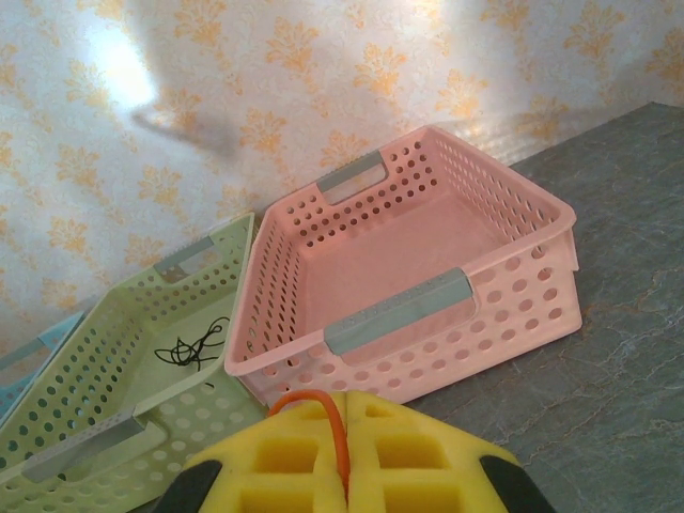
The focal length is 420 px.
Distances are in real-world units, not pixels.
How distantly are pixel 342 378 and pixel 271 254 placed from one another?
0.195m

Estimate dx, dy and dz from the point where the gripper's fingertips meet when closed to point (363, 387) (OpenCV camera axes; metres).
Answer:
(0.010, 0.046, 0.158)

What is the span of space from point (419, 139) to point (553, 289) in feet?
0.898

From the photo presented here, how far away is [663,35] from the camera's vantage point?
1.399 ft

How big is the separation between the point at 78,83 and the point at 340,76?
11.02 inches

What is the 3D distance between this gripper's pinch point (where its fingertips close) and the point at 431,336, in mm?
150

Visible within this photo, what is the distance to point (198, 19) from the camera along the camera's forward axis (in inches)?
16.39

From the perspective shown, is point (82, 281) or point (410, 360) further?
point (82, 281)

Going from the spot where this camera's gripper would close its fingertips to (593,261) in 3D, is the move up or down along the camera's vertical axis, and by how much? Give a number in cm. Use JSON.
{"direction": "up", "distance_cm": 2.9}

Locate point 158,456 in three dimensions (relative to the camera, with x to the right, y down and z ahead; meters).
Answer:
(-0.125, 0.135, 0.275)

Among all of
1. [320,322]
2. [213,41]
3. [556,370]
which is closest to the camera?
[556,370]

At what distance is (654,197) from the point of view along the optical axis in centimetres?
32.2

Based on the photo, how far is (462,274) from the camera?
0.210 m

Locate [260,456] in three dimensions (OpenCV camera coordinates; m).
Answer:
(-0.014, 0.033, 0.068)

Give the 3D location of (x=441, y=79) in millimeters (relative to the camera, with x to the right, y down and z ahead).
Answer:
(102, -185, 444)

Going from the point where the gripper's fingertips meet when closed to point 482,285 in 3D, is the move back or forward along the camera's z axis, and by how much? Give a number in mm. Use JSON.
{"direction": "forward", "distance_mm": 124}

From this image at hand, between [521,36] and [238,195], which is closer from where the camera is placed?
[521,36]

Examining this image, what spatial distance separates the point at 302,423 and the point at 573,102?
1.634 ft

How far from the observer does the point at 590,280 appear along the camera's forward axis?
0.921 ft

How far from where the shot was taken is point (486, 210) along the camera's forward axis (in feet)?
1.198

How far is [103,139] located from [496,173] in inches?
16.72

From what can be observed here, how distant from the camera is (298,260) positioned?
1.582ft

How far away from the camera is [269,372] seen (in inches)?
9.37

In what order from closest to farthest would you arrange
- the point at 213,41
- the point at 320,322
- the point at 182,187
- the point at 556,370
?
the point at 556,370, the point at 320,322, the point at 213,41, the point at 182,187

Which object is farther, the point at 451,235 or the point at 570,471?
the point at 451,235

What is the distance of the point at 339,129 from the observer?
0.467 metres

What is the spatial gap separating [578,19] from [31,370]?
717mm
